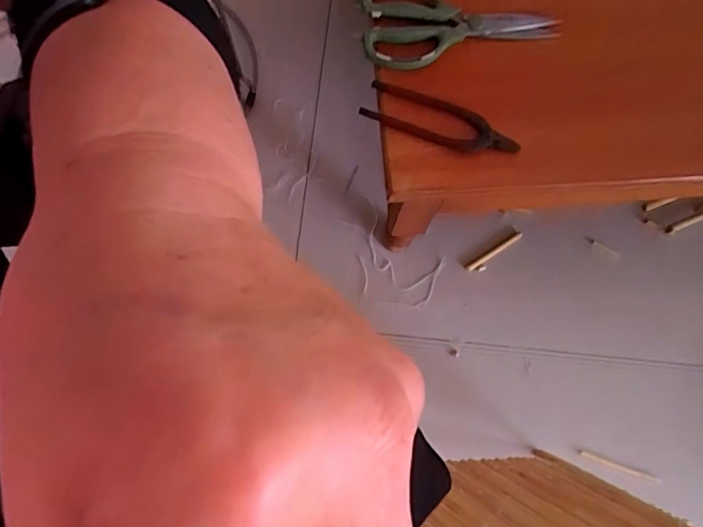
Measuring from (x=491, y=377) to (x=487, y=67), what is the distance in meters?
0.379

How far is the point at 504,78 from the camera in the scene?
48.5cm

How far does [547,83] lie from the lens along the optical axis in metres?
0.488

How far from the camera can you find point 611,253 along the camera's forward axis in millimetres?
737

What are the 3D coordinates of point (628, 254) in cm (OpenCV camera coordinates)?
(40.3, -1.3, 75.0)

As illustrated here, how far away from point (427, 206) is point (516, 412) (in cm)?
30.7

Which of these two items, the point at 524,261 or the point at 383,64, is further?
the point at 524,261

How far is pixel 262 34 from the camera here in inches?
28.64

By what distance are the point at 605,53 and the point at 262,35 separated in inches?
17.90

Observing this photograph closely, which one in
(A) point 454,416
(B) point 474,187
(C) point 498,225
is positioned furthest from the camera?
(C) point 498,225

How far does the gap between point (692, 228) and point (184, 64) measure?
2.556 ft

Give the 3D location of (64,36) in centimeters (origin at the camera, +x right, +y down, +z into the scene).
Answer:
(-7.2, -5.7, 12.8)

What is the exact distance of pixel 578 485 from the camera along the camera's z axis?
509 millimetres

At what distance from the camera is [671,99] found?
530 millimetres

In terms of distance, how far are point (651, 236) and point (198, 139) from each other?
2.525 feet

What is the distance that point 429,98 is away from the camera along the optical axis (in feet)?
1.622

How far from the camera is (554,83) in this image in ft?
1.603

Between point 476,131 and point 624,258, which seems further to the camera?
point 624,258

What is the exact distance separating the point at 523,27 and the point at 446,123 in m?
0.139

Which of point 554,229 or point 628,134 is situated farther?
point 554,229

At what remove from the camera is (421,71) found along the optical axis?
1.673 feet

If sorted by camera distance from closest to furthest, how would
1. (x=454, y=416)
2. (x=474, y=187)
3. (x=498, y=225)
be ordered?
(x=474, y=187) → (x=454, y=416) → (x=498, y=225)

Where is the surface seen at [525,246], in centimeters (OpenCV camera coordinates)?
(25.5, -2.5, 75.5)
